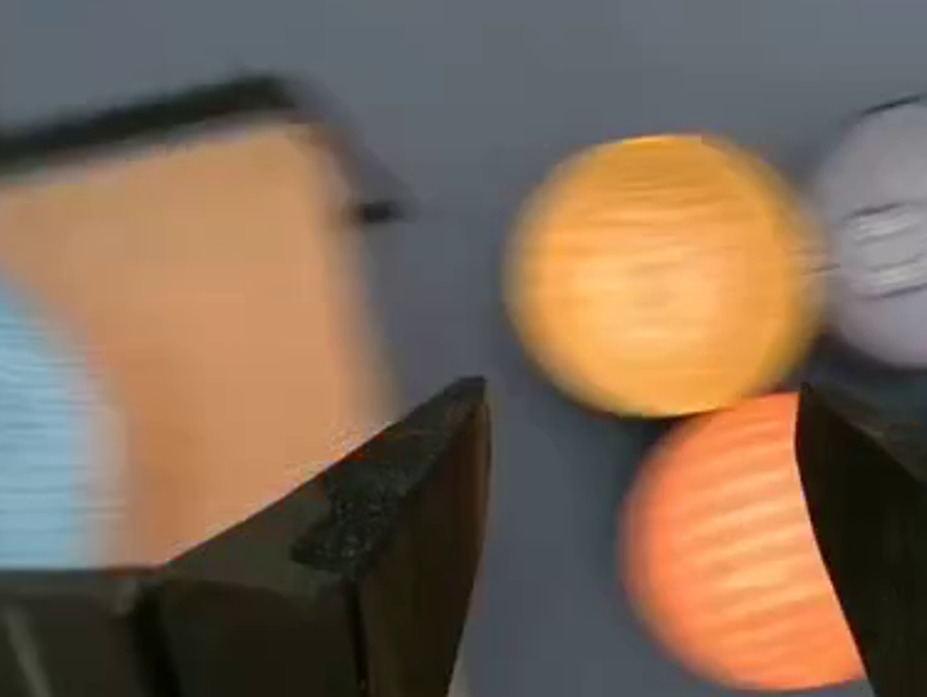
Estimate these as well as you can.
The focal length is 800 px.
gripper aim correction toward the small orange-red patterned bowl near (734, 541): right: 6 cm / down: 16 cm
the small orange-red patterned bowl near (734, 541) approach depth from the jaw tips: 18 cm
